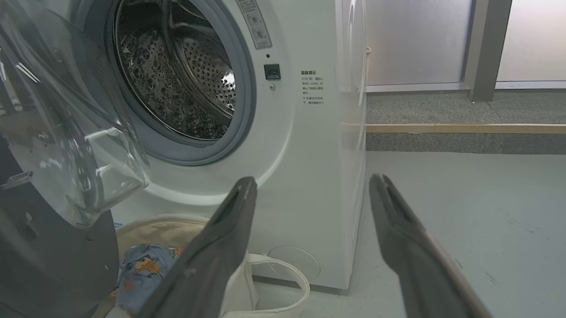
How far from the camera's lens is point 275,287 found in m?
0.653

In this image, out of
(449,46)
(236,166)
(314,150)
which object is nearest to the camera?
(314,150)

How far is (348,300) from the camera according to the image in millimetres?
607

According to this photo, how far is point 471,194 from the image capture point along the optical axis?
0.843 meters

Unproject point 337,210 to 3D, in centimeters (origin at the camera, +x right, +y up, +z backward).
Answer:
(9.3, -8.7, -48.6)

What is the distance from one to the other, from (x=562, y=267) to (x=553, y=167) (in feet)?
1.523

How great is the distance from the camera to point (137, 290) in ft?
1.493

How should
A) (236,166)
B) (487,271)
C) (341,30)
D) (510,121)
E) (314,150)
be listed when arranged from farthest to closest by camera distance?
(510,121) → (487,271) → (236,166) → (314,150) → (341,30)

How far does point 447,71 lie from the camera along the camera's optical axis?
122.6 centimetres

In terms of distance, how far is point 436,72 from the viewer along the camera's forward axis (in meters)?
1.242

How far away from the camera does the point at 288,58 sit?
39.7 cm

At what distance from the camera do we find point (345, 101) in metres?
0.429

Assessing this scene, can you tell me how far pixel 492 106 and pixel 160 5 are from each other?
1192 millimetres

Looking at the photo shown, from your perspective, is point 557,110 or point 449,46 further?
point 449,46

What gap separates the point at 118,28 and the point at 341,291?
0.690 metres

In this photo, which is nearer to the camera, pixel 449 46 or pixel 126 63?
pixel 126 63

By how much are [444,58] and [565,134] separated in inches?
21.92

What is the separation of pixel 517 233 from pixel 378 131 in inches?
21.71

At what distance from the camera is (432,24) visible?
115.2 centimetres

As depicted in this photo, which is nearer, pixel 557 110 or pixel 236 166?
pixel 236 166

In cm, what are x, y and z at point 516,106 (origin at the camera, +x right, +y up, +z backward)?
(92.7, 20.8, -103.2)

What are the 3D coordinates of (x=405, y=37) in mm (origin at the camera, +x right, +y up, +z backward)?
(547, 545, -1207)

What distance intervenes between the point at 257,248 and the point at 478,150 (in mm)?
905
